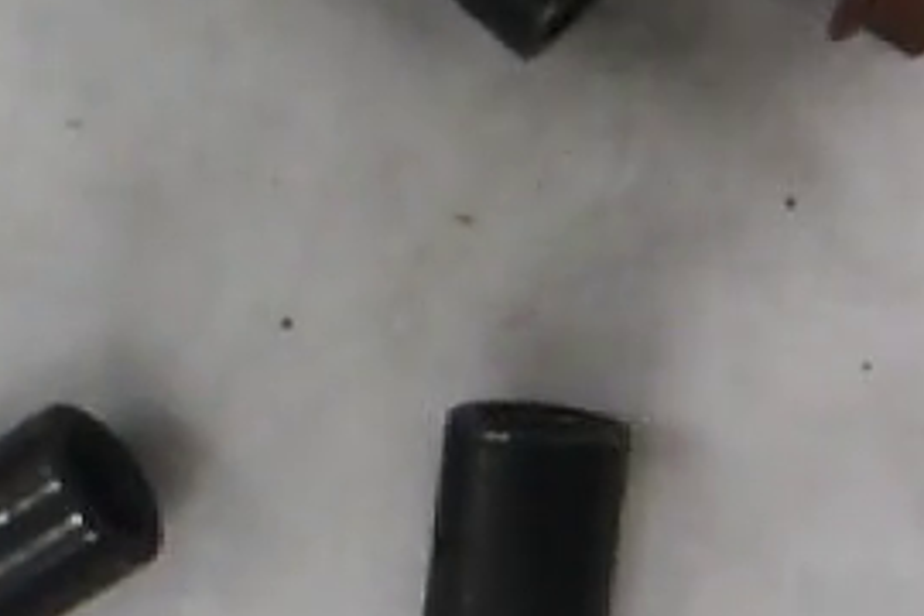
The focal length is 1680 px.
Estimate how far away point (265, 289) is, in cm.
16.7
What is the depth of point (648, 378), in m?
0.168
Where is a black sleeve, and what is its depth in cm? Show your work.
Location: (518, 593)
Edges: (429, 588), (610, 608)
Apparent span = sqrt((610 - 429)**2 + (608 - 588)**2) = 182 px
Real span ~ 1.7 cm
Depth = focal length * real span / apparent span = 1680 * 1.7 / 182 = 15.7 cm
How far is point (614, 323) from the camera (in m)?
0.168
